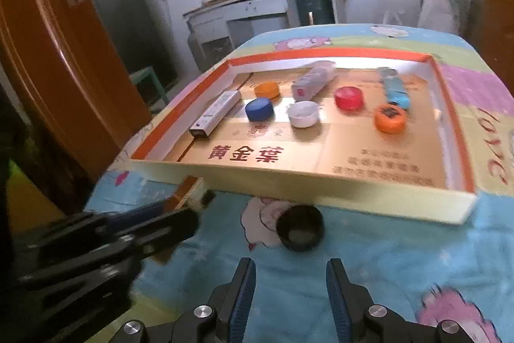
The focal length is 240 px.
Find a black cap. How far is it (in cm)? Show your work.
Position in the image: (300, 224)
Edges: (276, 228), (323, 228)
Span in the image = 323 - 276 = 47 px
Real span ≈ 3.1 cm
Depth = focal length · real span / span in the image = 240 · 3.1 / 47 = 15.8 cm
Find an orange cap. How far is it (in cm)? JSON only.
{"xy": [390, 119], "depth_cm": 18.6}
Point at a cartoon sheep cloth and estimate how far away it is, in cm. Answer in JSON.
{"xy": [440, 304], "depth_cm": 11.0}
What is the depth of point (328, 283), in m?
0.11
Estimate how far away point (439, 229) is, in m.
0.14
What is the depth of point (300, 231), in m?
0.15
